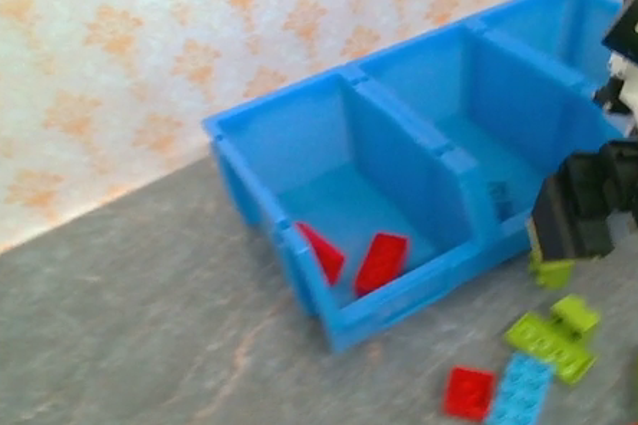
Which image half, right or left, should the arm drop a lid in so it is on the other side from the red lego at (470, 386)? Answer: left
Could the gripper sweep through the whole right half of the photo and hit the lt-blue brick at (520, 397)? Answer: yes
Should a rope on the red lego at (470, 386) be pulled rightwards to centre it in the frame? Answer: no
